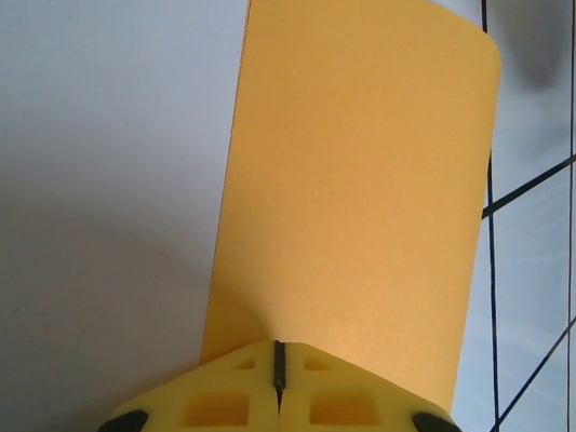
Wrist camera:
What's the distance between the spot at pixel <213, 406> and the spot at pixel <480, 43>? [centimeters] 14.5 cm
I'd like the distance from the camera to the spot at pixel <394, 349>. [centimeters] 13.2 cm
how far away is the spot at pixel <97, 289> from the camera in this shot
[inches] 2.7 in
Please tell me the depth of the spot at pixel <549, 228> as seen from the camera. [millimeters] 218 mm
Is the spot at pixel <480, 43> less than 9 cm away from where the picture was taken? No
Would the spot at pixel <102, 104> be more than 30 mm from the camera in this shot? Yes
